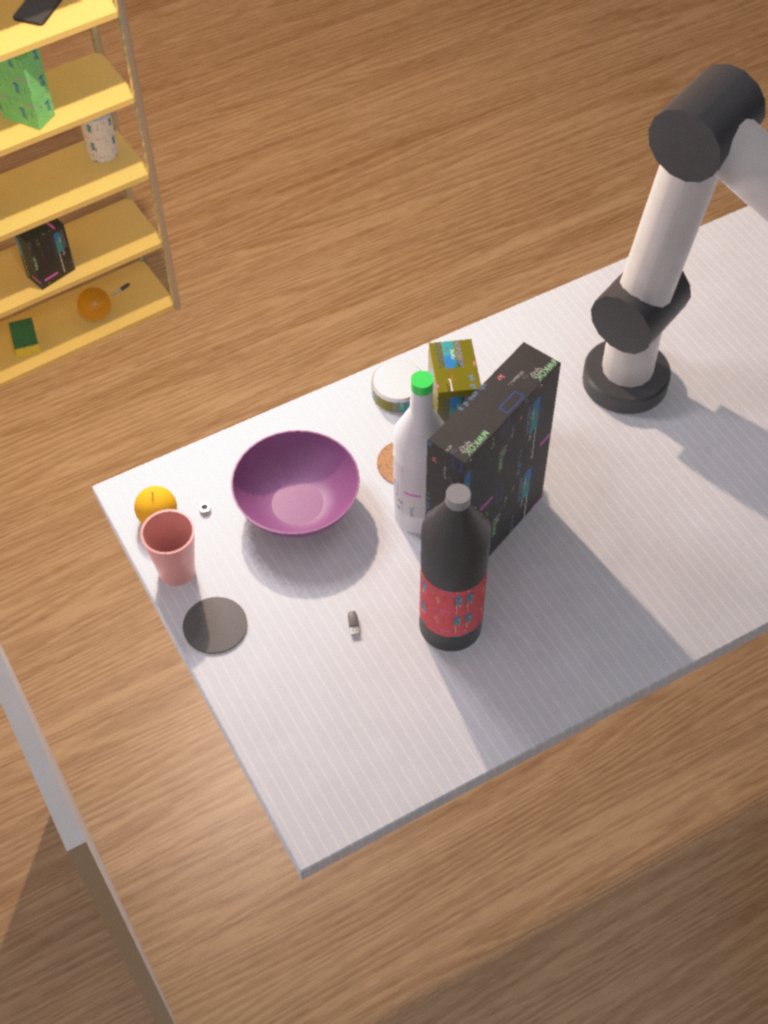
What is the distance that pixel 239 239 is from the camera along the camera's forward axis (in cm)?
362.4

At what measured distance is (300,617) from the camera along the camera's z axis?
1950 mm

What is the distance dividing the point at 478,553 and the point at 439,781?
0.31m

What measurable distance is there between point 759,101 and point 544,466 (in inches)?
22.42

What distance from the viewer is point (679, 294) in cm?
202.1

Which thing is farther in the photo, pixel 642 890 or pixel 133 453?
pixel 133 453

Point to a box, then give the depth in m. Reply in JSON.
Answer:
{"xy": [499, 442], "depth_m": 1.784}

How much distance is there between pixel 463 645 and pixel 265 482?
1.309 feet

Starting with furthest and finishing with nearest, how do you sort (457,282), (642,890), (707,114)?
(457,282), (642,890), (707,114)

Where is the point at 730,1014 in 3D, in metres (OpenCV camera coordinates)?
(0.619, 0.897, 2.485)

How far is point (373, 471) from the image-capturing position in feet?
6.88

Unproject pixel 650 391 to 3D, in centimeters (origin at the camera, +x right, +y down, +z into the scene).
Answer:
(40.9, -18.5, 213.5)

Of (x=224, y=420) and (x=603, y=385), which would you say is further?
(x=224, y=420)

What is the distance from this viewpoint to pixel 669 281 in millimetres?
1949

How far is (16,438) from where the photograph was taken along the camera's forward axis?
325.2 centimetres

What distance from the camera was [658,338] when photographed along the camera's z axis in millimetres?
2071

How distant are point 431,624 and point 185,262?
1.96m

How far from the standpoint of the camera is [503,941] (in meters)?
2.56
